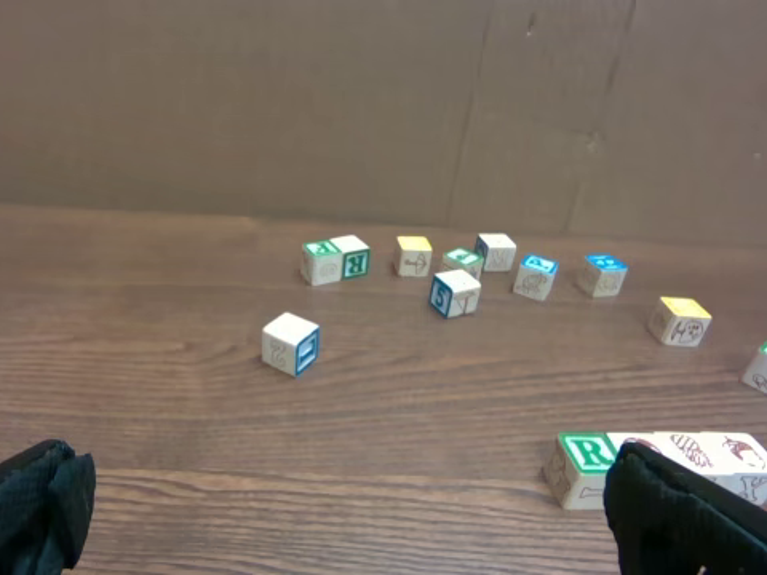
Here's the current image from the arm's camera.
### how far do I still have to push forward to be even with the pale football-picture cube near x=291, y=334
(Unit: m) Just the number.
0.244

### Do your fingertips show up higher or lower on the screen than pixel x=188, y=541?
higher

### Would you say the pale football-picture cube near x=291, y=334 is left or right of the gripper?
left

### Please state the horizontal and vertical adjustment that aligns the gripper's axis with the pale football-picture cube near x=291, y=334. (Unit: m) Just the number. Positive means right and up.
-0.028, -0.118

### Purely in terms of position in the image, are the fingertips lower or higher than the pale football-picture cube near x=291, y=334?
lower

